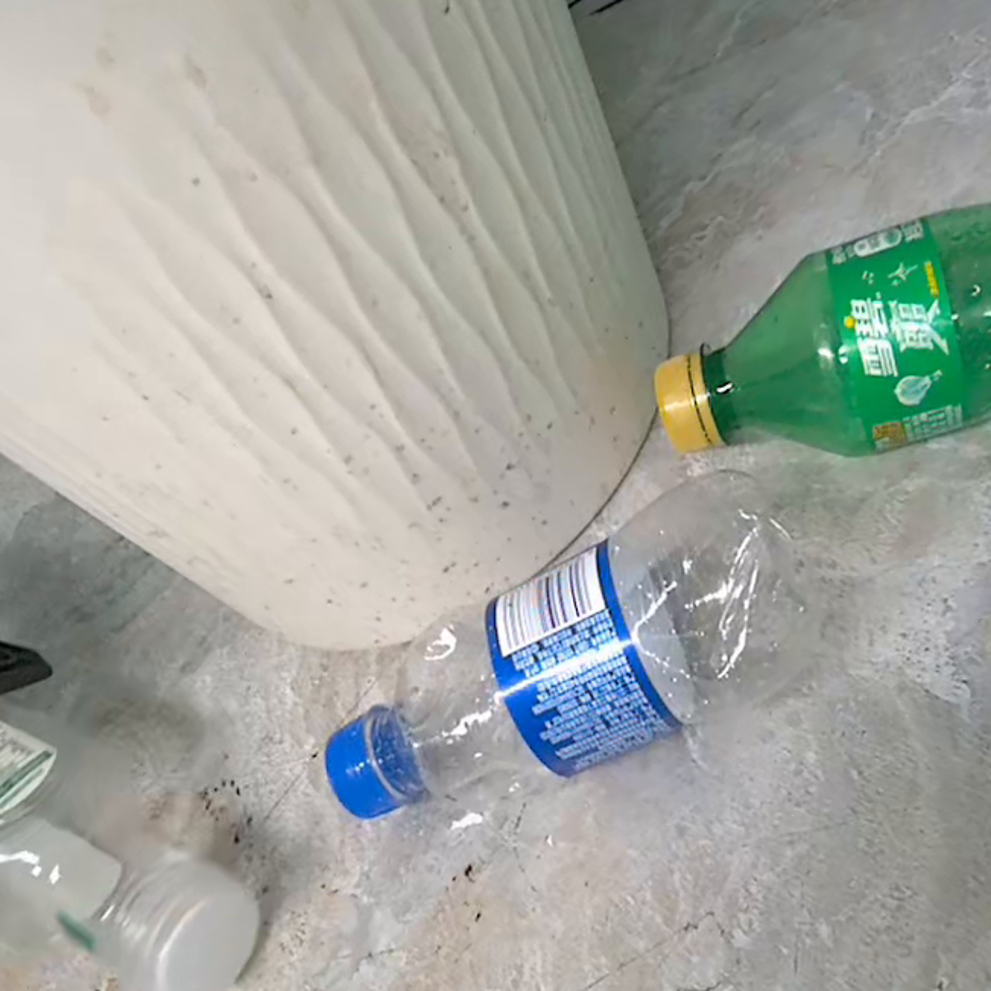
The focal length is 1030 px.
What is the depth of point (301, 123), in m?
0.233
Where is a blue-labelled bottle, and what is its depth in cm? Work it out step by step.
Position in the image: (655, 634)
Opposite edges: (516, 589), (615, 756)
Apparent size = √((615 - 516)² + (756 - 589)²) = 194 px
Actual size ≈ 5.3 cm
Depth = focal length × actual size / apparent size = 1030 × 5.3 / 194 = 28.1 cm
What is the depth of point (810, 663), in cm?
31.7
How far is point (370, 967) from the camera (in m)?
0.324
